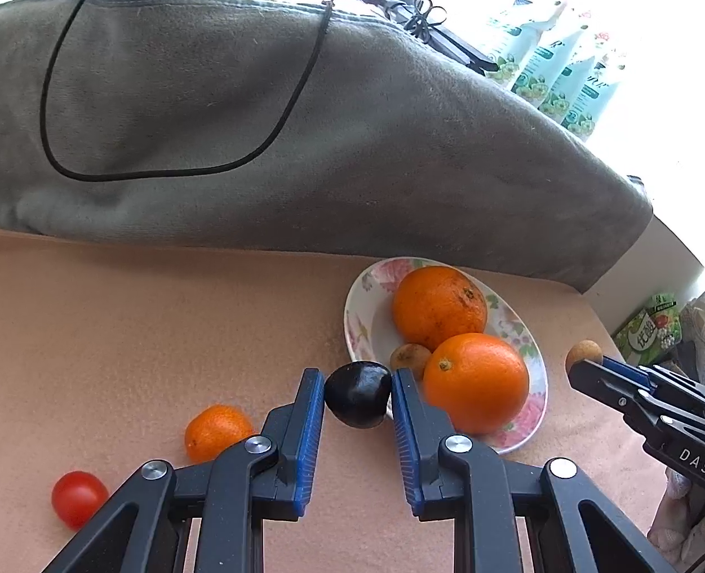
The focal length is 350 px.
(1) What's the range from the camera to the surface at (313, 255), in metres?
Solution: Roughly 0.284 metres from the viewpoint.
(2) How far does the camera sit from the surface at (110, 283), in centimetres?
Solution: Depth: 20.3 centimetres.
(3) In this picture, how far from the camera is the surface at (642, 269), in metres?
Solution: The camera is 0.505 metres from the surface at (642, 269).
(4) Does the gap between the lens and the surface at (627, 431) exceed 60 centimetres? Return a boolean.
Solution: False
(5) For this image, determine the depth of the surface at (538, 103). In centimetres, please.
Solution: It's about 40.6 centimetres away.
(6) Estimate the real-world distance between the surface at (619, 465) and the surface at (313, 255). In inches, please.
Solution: approx 14.6 inches
